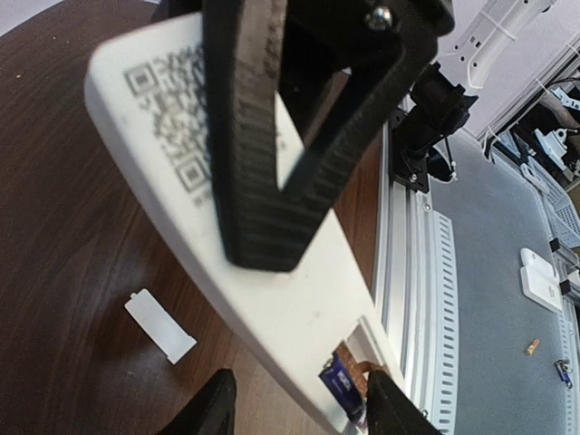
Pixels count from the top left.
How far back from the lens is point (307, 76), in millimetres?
I'd say 93 millimetres.
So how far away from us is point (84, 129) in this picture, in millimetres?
Point (84, 129) sits about 275 millimetres away.
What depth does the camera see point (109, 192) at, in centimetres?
The camera is 25.4 centimetres from point (109, 192).
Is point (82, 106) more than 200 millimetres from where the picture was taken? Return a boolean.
True
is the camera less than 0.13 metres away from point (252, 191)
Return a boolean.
True
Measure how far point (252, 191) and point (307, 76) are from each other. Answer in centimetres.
About 6.0 centimetres, straight-line.
